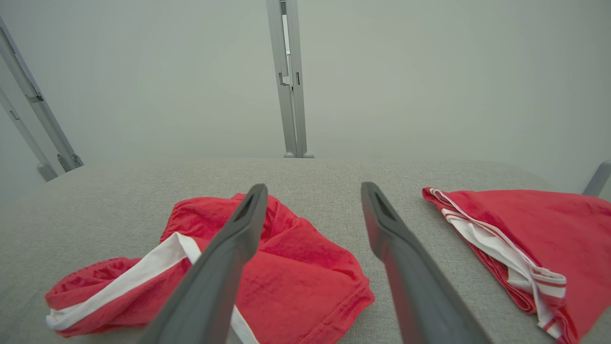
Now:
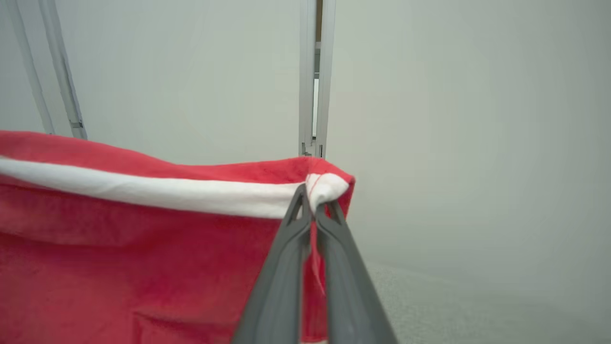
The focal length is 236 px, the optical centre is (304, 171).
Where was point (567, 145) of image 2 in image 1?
[522, 28]
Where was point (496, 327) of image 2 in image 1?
[468, 170]
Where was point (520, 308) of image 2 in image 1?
[486, 161]
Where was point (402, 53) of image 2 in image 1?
out of view
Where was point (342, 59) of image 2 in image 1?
out of view
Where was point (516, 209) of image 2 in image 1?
[481, 96]
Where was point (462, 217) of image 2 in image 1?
[437, 111]
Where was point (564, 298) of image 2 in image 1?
[524, 168]
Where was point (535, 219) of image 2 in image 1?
[498, 102]
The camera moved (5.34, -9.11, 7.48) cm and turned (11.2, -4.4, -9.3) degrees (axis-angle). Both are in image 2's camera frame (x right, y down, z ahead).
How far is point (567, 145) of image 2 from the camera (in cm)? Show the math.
Match in image 1: (522, 28)
Lens distortion: too large to triangulate
Depth by eye: about 47.8 cm
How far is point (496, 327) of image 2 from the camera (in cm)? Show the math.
Match in image 1: (468, 170)
Lens distortion: too large to triangulate
Depth by eye: about 32.4 cm
